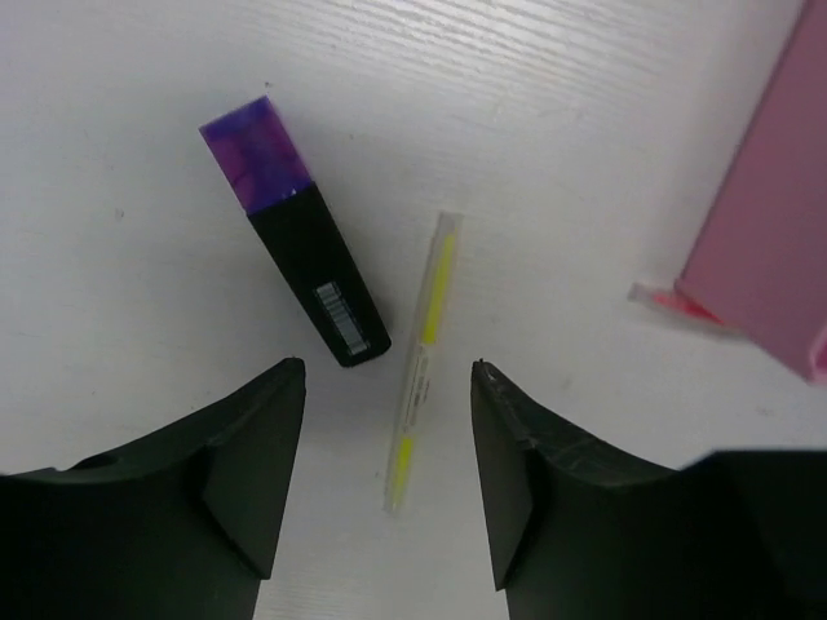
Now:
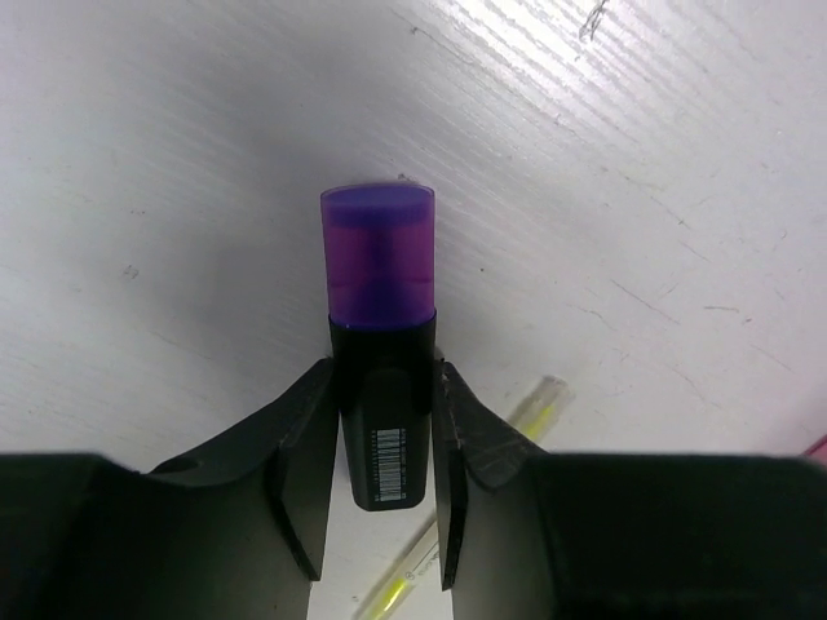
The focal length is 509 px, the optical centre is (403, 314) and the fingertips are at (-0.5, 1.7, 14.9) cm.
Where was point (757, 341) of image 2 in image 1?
[599, 132]
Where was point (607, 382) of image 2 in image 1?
[493, 205]
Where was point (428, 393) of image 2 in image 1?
[341, 248]
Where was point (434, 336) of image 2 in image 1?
[322, 199]
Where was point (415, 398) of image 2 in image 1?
[329, 253]
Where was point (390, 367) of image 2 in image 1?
[296, 232]
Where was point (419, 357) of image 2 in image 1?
[314, 217]
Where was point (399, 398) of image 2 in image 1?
[316, 255]
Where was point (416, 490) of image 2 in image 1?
[377, 336]
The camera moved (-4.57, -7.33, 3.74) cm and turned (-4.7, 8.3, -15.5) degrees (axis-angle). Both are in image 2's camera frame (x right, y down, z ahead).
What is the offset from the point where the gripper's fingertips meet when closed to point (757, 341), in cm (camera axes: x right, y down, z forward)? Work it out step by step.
Same point in image 1: (599, 132)
Lens distortion: small
Without the rotation = (599, 132) rotated by (4.7, -8.3, 15.5) degrees = (569, 143)
Shift in y = 143 − 341 = -198 px
Pixels from centre = 143 − 314 = -171 px
Depth = (focal length × move down − pixels from centre × move ahead) ÷ shift = (509 × (-7.33) − (-171) × 3.74) ÷ (-198) = (-3730.97 − (-639.54)) ÷ (-198) = -3091.43 ÷ (-198) = 15.6 cm
Right of the camera ≈ 11.0 cm
Down from the camera ≈ 0.8 cm
From the fingertips = (right, down, depth) − fingertips = (11.0, 0.8, 15.6) − (-0.5, 1.7, 14.9) = (11.5, -0.9, 0.7) cm
Between the fingers? no
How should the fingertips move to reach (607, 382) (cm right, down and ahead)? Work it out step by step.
Same point in image 1: (493, 205)
Lens distortion: small
Without the rotation = (493, 205) rotated by (4.7, -8.3, 15.5) degrees = (452, 182)
Shift in y = 182 − 382 = -200 px
Pixels from centre = 182 − 314 = -132 px
Depth = (focal length × move down − pixels from centre × move ahead) ÷ shift = (509 × (-7.33) − (-132) × 3.74) ÷ (-200) = (-3730.97 − (-493.68)) ÷ (-200) = -3237.29 ÷ (-200) = 16.2 cm
Right of the camera = (x − centre x) × depth ÷ focal length = (607 − 403) × 16.2 ÷ 509 = 6.5 cm
Down from the camera = (y − centre y) × depth ÷ focal length = (382 − 314) × 16.2 ÷ 509 = 2.2 cm
From the fingertips = (right, down, depth) − fingertips = (6.5, 2.2, 16.2) − (-0.5, 1.7, 14.9) = (7.0, 0.5, 1.3) cm
Between the fingers? no
